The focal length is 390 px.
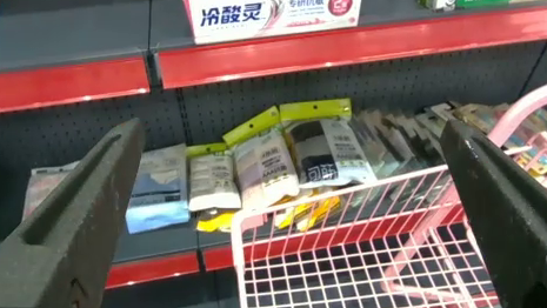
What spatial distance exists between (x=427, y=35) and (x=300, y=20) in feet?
0.538

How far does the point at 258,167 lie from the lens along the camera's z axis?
30.92 inches

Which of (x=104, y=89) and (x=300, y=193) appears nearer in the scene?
(x=104, y=89)

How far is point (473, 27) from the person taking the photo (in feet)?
1.593

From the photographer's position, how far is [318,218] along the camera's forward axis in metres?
0.742

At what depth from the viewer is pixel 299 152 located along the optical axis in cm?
78.4

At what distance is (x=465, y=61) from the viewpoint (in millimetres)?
928

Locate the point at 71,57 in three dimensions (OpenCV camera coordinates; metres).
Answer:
(-0.212, -0.102, 0.400)

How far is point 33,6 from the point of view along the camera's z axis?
0.506m

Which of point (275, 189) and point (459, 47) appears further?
point (275, 189)

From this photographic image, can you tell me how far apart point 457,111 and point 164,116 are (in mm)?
695

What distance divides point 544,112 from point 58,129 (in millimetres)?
1226

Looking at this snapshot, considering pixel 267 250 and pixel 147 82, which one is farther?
pixel 267 250

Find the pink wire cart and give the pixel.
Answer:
[358, 270]

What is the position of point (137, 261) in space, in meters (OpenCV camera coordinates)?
(-0.245, 0.193, 0.699)

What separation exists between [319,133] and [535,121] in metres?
0.641

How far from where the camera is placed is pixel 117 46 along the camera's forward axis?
1.370 ft

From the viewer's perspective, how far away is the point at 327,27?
0.440 meters
